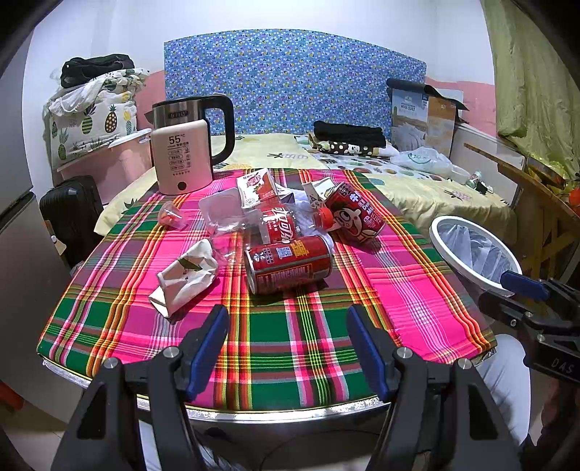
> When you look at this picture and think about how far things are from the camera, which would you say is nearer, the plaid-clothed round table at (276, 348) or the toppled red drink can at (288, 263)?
plaid-clothed round table
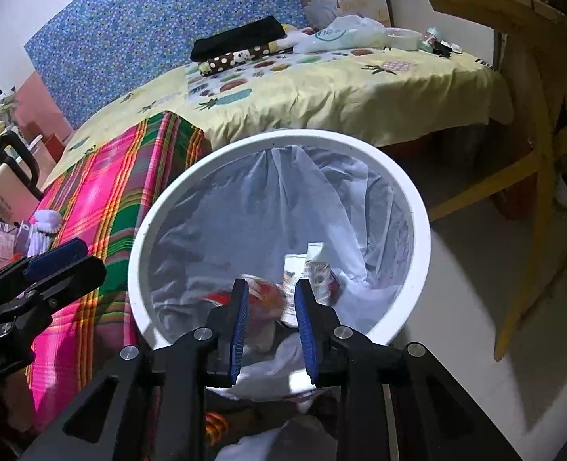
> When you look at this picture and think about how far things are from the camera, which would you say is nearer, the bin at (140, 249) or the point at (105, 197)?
bin at (140, 249)
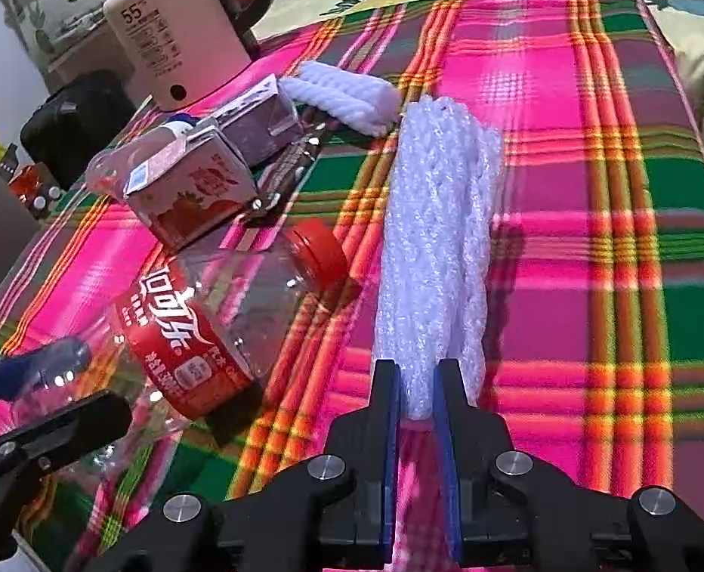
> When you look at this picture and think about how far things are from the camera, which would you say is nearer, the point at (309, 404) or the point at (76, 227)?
point at (309, 404)
